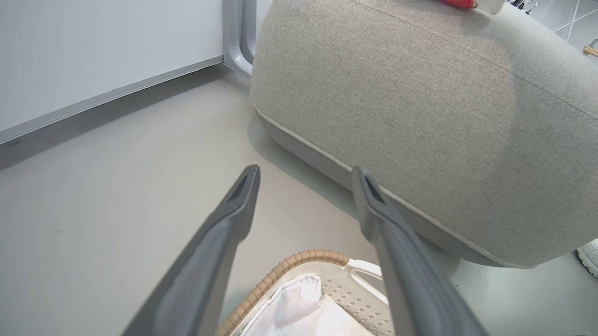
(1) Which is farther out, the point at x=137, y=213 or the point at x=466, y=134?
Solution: point at x=137, y=213
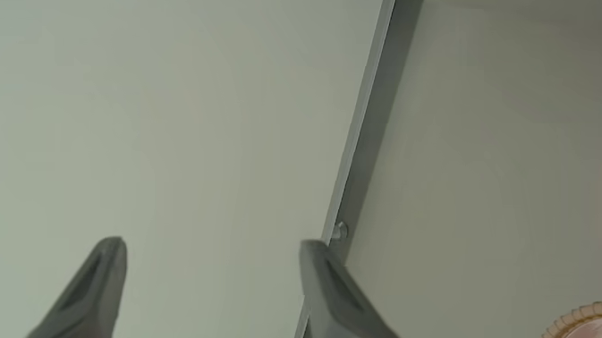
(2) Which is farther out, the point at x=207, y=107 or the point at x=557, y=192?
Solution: point at x=207, y=107
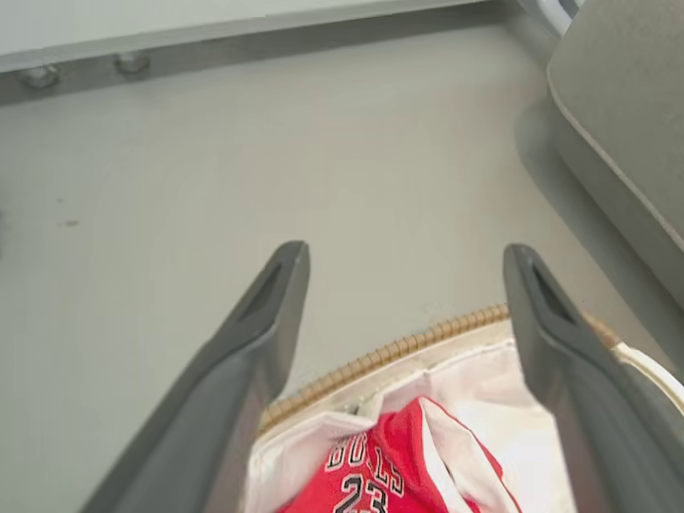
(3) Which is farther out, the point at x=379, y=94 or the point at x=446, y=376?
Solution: point at x=379, y=94
